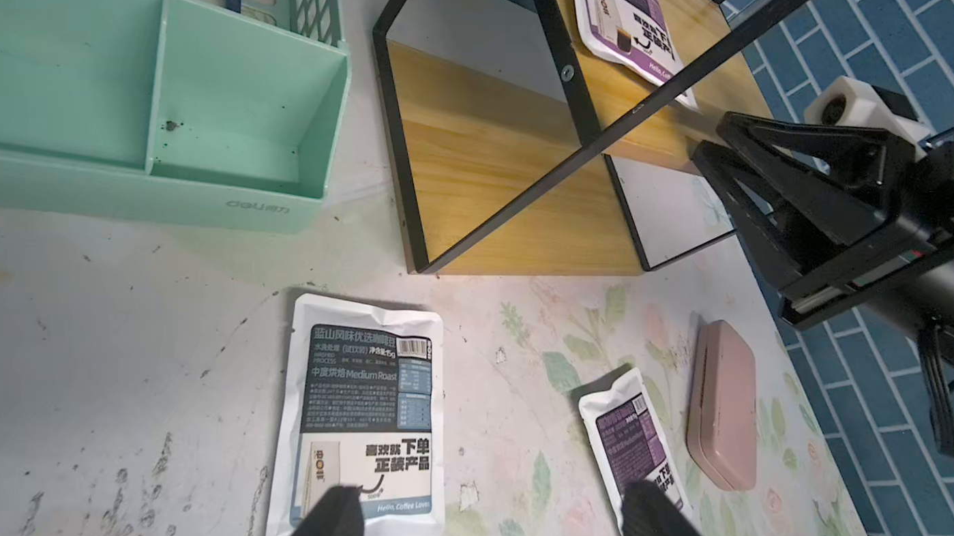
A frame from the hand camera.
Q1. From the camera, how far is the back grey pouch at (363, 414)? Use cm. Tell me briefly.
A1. Roughly 25.6 centimeters from the viewpoint.

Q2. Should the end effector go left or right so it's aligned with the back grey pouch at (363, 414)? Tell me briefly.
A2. Left, judging by the image.

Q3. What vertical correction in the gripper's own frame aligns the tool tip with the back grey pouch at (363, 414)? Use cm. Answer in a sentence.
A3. Shift 11.4 centimeters down.

